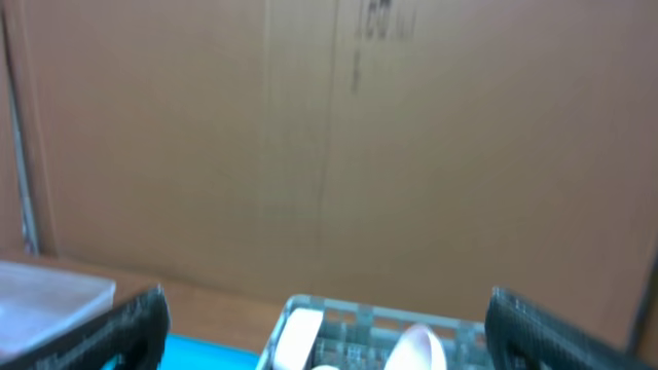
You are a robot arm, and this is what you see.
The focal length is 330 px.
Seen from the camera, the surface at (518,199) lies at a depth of 65.0cm.
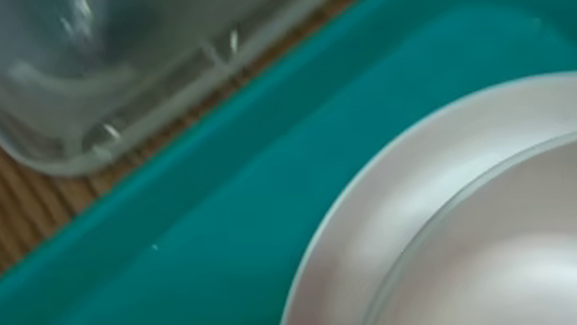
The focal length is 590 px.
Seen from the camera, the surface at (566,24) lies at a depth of 20.1cm.
